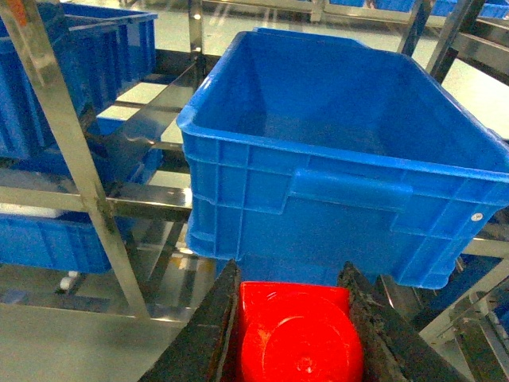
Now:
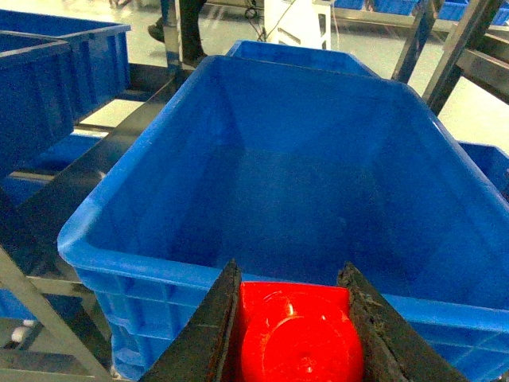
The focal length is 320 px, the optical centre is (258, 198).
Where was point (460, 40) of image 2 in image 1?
[454, 24]
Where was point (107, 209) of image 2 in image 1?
[199, 113]
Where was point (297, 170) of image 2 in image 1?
[312, 131]
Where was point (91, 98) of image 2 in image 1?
[127, 76]
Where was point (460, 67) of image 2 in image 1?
[454, 49]
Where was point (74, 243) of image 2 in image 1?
[189, 124]
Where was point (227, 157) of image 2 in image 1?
[252, 120]
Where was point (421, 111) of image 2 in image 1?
[418, 72]
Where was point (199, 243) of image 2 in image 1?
hidden
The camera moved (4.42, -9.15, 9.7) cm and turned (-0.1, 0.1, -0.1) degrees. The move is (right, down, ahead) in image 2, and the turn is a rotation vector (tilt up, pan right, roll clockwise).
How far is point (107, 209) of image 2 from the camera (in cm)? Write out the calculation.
Match in image 1: (199, 113)
Lens distortion: small
Corrected for the turn = (199, 113) rotated by (0.1, -0.1, 0.1) degrees = (199, 112)
Disparity in y = 112 - 209 = -97 px
Pixels from centre = 112 - 198 = -86 px
Depth = (focal length * move down - pixels from centre * move ahead) / disparity = (320 * (-9.15) - (-86) * 9.7) / (-97) = (-2928 - (-834.2)) / (-97) = -2093.8 / (-97) = 21.6 cm
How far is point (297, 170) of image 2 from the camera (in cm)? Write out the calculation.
Match in image 1: (312, 131)
Lens distortion: small
Corrected for the turn = (312, 131) rotated by (0.1, -0.1, 0.1) degrees = (312, 131)
Disparity in y = 131 - 170 = -39 px
Pixels from centre = 131 - 198 = -67 px
Depth = (focal length * move down - pixels from centre * move ahead) / disparity = (320 * (-9.15) - (-67) * 9.7) / (-39) = (-2928 - (-649.9)) / (-39) = -2278.1 / (-39) = 58.4 cm
